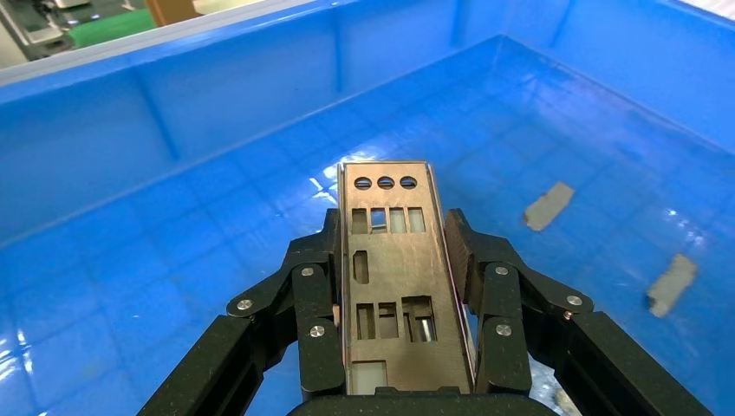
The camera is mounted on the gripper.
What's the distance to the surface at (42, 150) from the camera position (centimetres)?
18.3 centimetres.
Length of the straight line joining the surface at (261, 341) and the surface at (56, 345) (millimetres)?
129 millimetres.
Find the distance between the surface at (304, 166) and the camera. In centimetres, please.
24.2 centimetres.
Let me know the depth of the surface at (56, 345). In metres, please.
0.167 metres.
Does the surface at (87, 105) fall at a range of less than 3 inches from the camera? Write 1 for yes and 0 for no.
0
